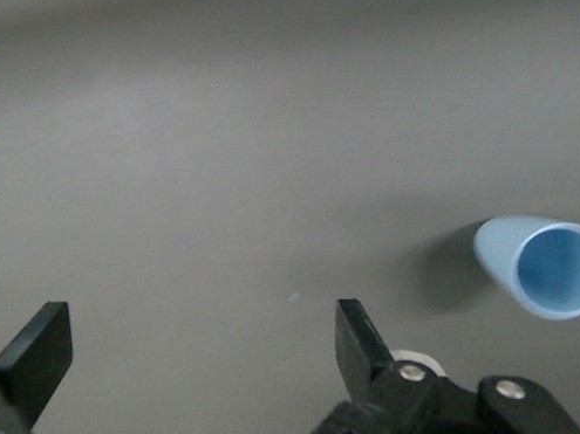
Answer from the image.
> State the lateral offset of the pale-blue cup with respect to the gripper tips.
12.4 inches to the right.
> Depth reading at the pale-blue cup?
Roughly 17.0 inches from the viewpoint.
